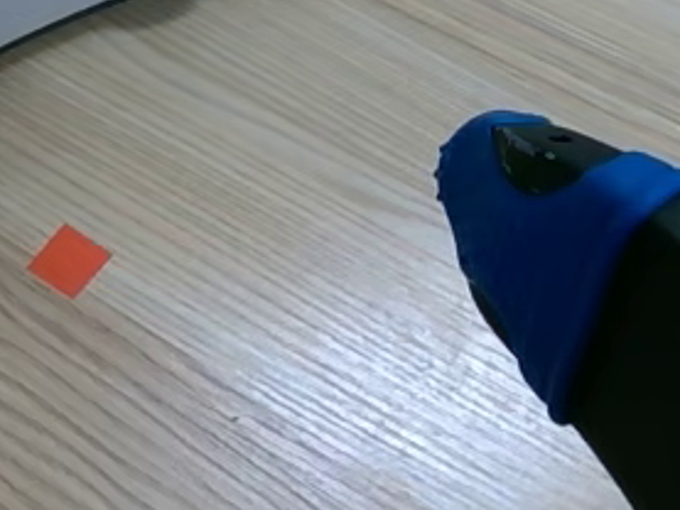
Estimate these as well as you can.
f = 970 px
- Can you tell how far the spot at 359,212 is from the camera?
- 0.333m
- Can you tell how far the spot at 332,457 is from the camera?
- 0.297m
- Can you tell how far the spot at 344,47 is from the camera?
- 0.360m
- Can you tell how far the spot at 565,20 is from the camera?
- 0.390m
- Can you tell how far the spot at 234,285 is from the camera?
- 0.311m
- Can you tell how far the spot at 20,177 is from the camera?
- 0.308m
